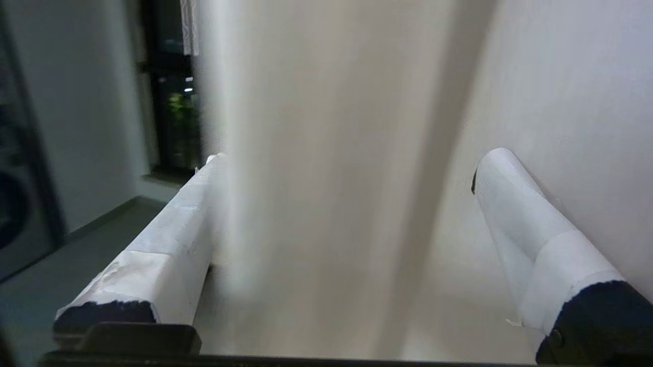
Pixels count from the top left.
1. The point at (x=162, y=60) is how far from the camera?
7.1ft.
2. How far into the scene is the point at (x=163, y=103), counting from the camera?
7.5ft.
3. Report the point-to-point distance between the point at (x=162, y=60) and the point at (x=163, y=103).
0.9ft.
